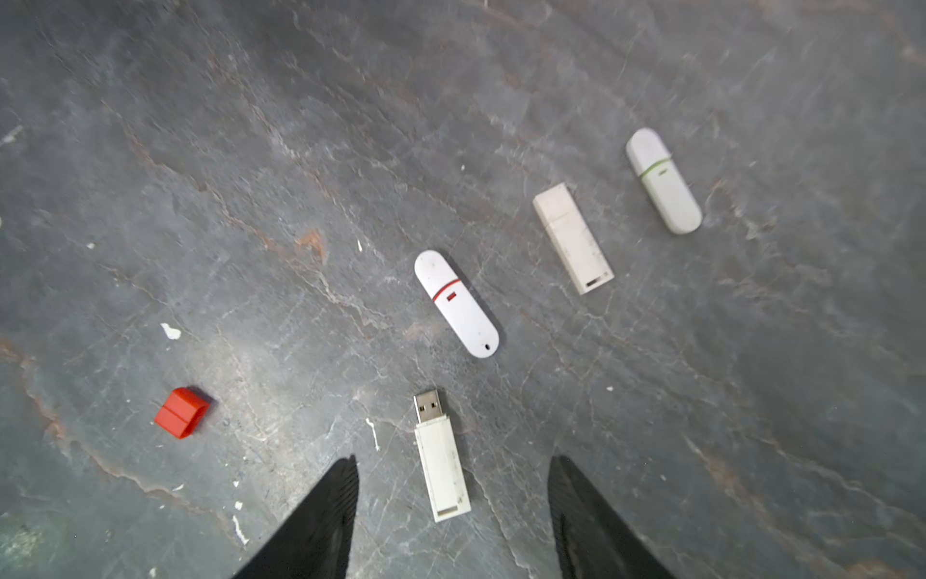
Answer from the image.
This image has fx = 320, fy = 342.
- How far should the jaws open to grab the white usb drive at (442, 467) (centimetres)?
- 1.8 centimetres
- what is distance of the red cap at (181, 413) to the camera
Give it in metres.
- 0.155 metres
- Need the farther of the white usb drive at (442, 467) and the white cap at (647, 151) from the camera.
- The white cap
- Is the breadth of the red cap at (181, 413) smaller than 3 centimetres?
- Yes
